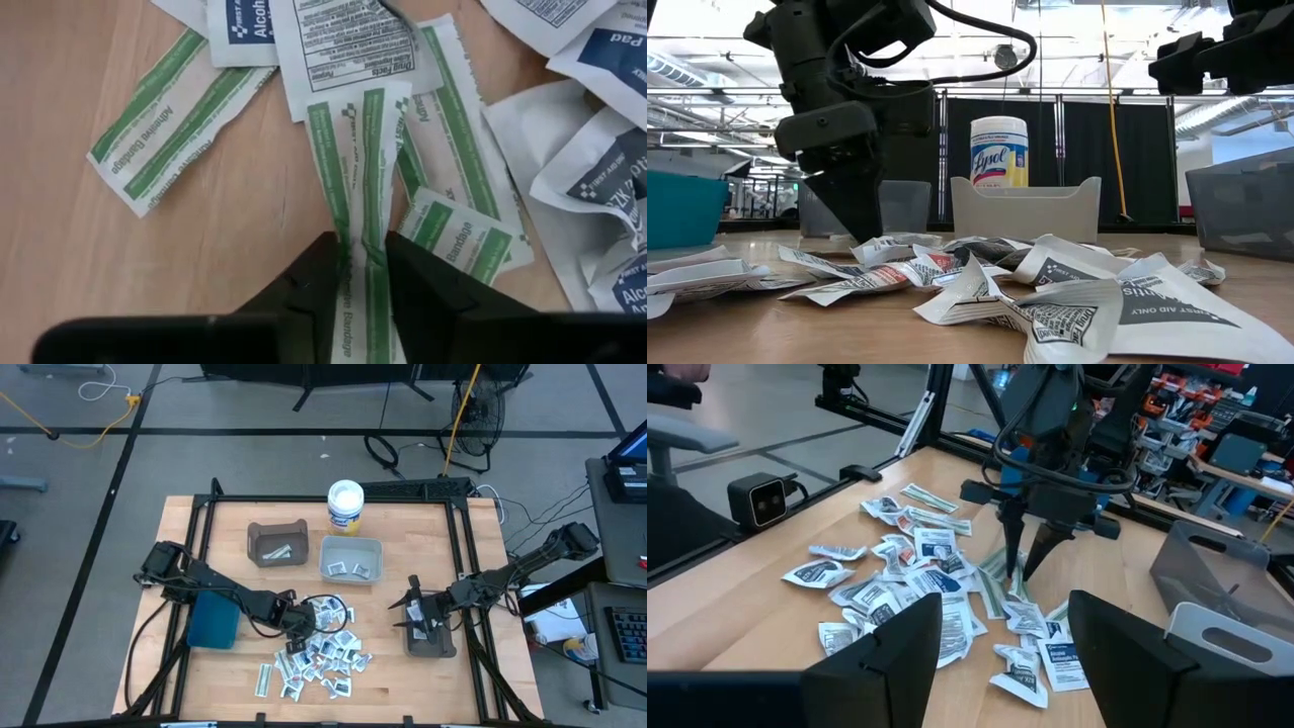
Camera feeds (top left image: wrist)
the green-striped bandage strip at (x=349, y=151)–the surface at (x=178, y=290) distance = 7.2cm
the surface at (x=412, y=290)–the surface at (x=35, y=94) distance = 13.4cm
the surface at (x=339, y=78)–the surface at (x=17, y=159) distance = 11.0cm
